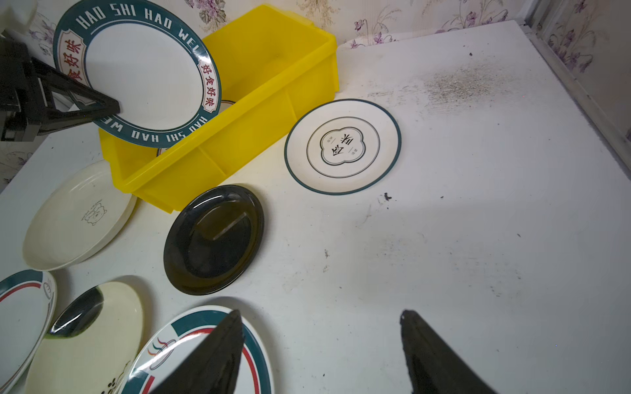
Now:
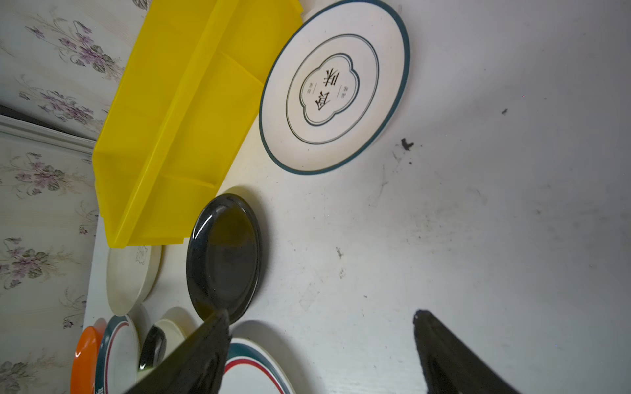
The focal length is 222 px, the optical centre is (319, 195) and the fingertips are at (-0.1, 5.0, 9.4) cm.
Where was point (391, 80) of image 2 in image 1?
[386, 157]
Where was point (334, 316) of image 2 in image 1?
[312, 299]
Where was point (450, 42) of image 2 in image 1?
[422, 151]
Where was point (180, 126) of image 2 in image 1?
[232, 120]
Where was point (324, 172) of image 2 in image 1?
[329, 195]
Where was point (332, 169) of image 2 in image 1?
[335, 195]
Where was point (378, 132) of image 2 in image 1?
[372, 184]
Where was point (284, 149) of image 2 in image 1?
[300, 170]
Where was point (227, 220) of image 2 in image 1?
[229, 206]
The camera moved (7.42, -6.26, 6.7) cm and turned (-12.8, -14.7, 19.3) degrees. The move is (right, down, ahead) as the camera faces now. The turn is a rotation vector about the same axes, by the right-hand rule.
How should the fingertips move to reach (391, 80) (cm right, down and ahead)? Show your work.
Match in image 1: (386, 157)
Lens distortion: small
Corrected for the turn = (386, 157) rotated by (12.8, 14.7, -19.3) degrees = (433, 60)
Disparity in x = 433 - 391 = 42 px
Pixels from centre = 433 - 319 = 114 px
Depth = (focal length * move right - pixels from centre * move ahead) / disparity = (222 * 7.42 - 114 * 6.7) / 42 = (1647.24 - 763.8) / 42 = 883.44 / 42 = 21.0 cm
Right of the camera ~ 6.8 cm
Down from the camera ~ -10.2 cm
Offset = (right, down, depth) - fingertips = (6.8, -10.2, 21.0) - (-0.1, 5.0, 9.4) = (6.9, -15.2, 11.6) cm
Is that point where the fingertips would close? no
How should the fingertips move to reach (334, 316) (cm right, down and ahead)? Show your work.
Match in image 1: (312, 299)
Lens distortion: small
Corrected for the turn = (312, 299) rotated by (12.8, 14.7, -19.3) degrees = (393, 234)
Disparity in y = 234 - 316 = -82 px
Pixels from centre = 234 - 195 = 39 px
Depth = (focal length * move down - pixels from centre * move ahead) / disparity = (222 * (-6.26) - 39 * 6.7) / (-82) = (-1389.72 - 261.3) / (-82) = -1651.02 / (-82) = 20.1 cm
Right of the camera ~ 1.4 cm
Down from the camera ~ 10.3 cm
Offset = (right, down, depth) - fingertips = (1.4, 10.3, 20.1) - (-0.1, 5.0, 9.4) = (1.5, 5.3, 10.7) cm
Is that point where the fingertips would close? no
